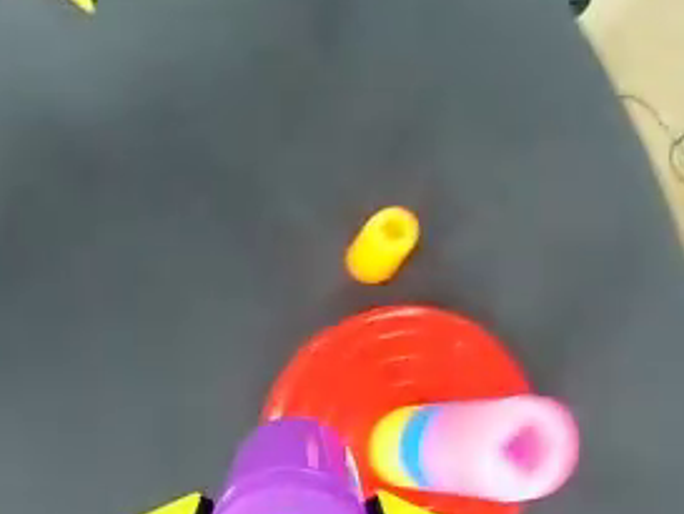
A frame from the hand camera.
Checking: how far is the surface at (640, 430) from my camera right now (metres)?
0.331 metres
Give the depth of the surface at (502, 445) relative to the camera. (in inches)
6.1 inches
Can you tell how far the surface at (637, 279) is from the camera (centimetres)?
36.8 centimetres
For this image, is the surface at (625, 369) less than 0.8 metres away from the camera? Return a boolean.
true
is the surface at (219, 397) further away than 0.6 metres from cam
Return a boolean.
false
